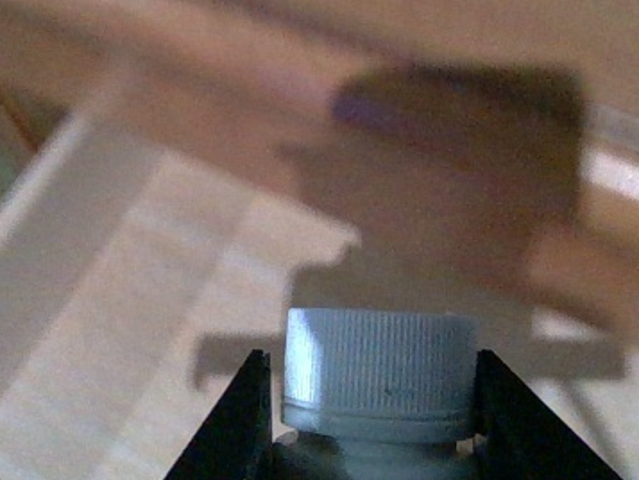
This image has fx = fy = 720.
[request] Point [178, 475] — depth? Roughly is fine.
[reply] 76 mm
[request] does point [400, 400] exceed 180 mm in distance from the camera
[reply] nope
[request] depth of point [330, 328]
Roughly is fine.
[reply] 88 mm
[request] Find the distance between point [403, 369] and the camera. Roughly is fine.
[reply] 86 mm
